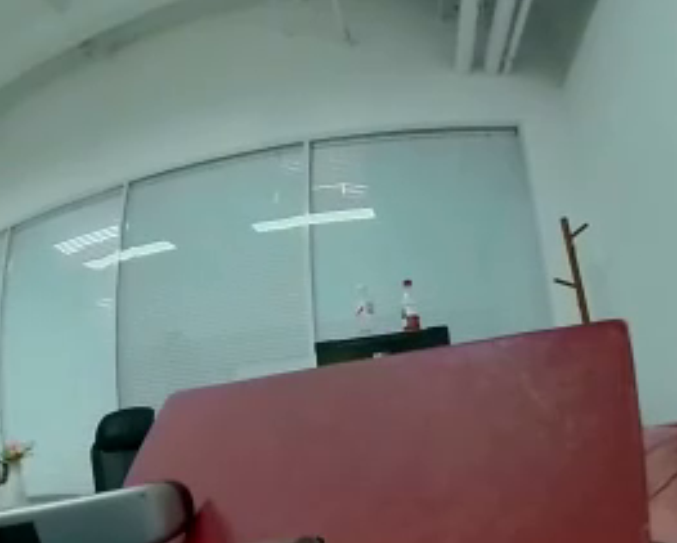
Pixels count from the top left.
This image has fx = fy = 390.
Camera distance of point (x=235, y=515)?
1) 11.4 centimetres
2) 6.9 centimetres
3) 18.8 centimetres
1
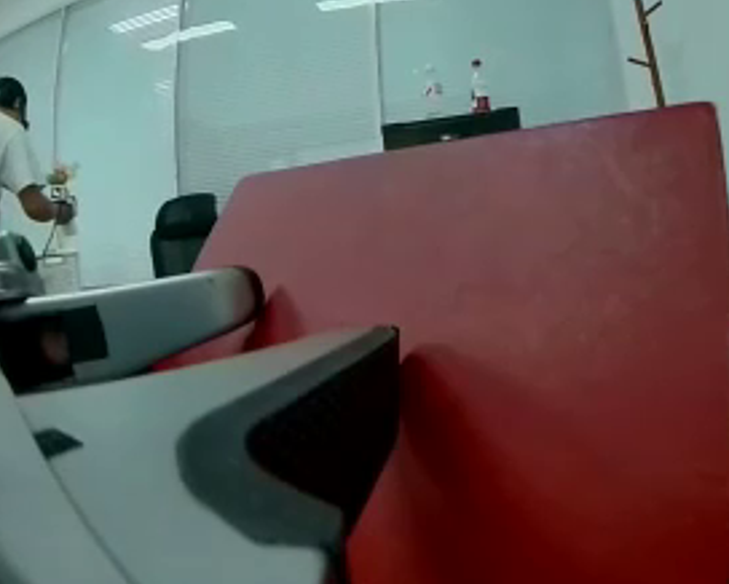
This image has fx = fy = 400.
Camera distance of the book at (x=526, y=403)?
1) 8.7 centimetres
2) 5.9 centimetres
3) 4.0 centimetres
1
